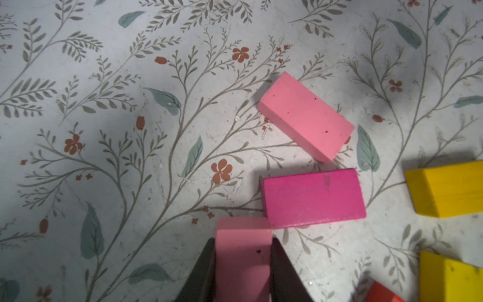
### Which way is the pale pink block at <306, 118> from the hand, and how far along each of the hand's axes?
[A] left 2 in, then down 2 in, then forward 2 in
[B] right 2 in, then up 2 in, then forward 2 in
[C] right 2 in, then down 2 in, then forward 2 in
[D] left 2 in, then up 2 in, then forward 2 in
[B] right 2 in, then up 2 in, then forward 2 in

